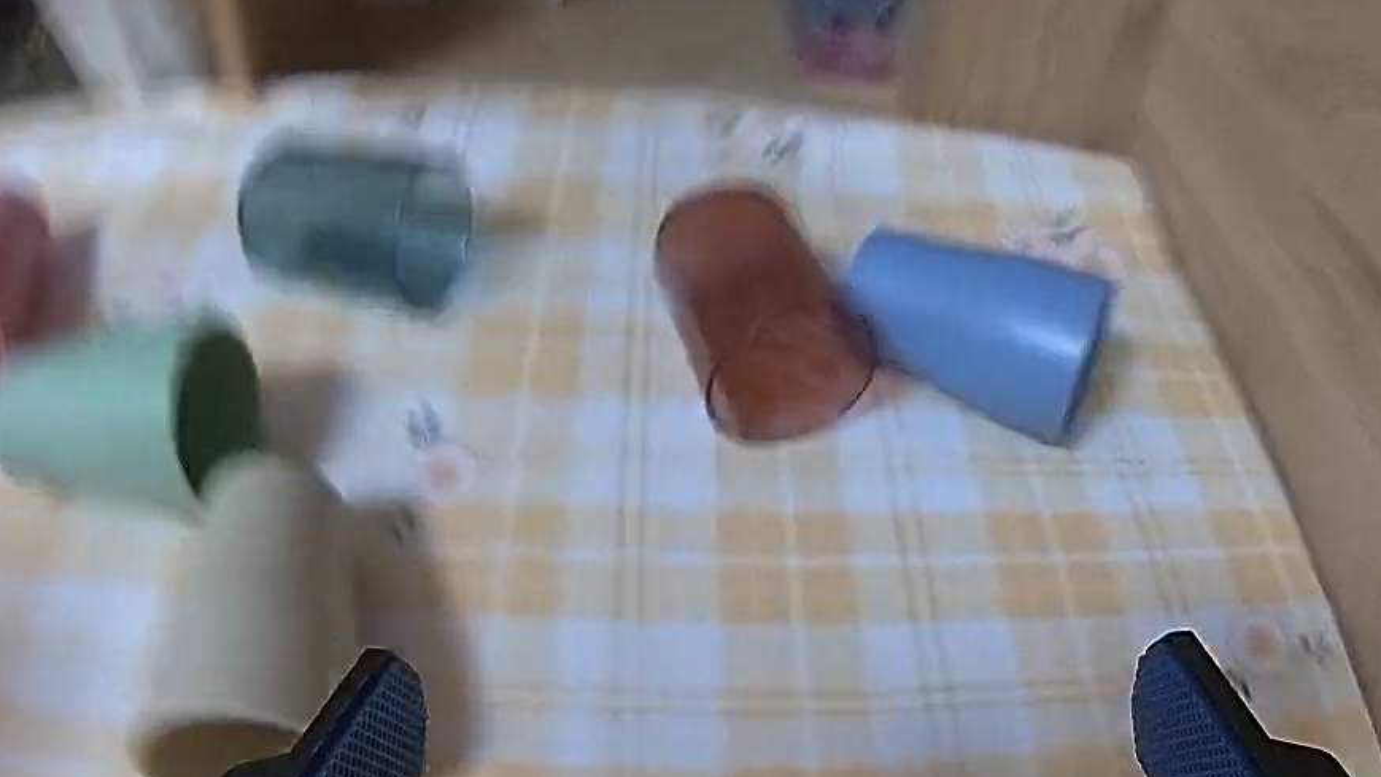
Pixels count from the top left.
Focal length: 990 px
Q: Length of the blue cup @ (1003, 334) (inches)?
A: 4.0 inches
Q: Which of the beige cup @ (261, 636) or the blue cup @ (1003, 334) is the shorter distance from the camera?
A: the beige cup
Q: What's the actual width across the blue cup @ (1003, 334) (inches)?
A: 2.4 inches
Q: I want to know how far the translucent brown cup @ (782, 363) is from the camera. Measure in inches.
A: 14.8 inches
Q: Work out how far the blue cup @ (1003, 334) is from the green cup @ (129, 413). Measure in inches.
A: 12.7 inches
